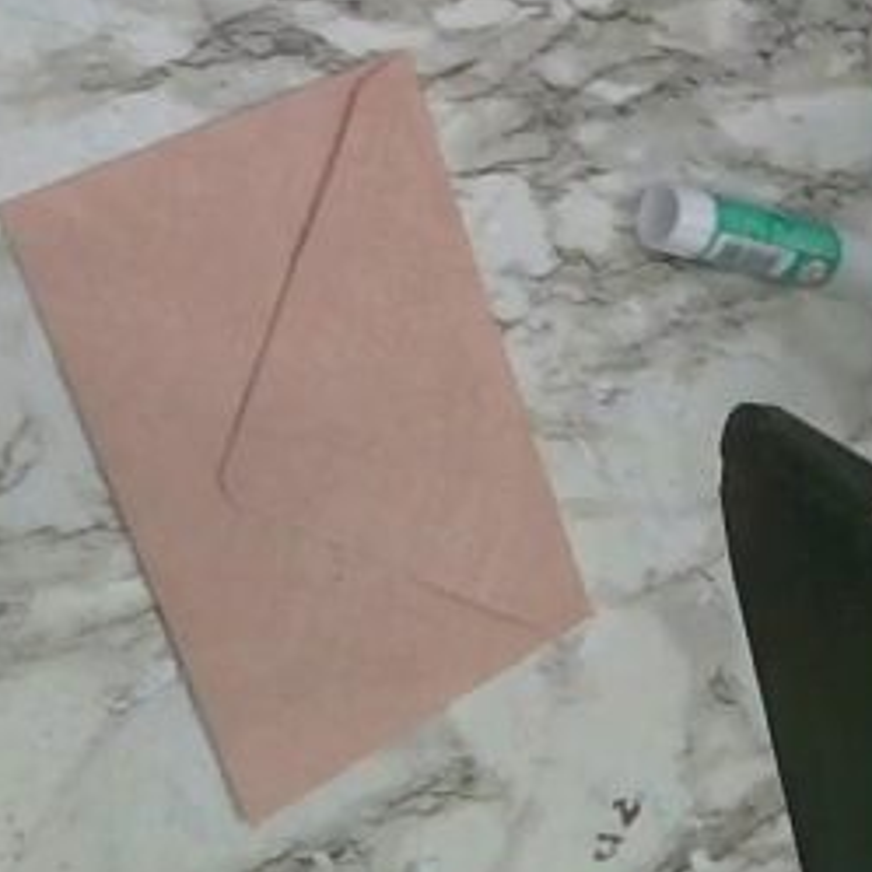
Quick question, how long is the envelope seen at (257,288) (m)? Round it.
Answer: Approximately 0.16 m.
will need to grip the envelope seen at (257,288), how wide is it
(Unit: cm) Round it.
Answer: Approximately 11 cm.
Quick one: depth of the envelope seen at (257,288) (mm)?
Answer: Approximately 334 mm.
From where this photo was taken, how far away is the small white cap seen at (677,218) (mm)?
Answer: Approximately 374 mm.
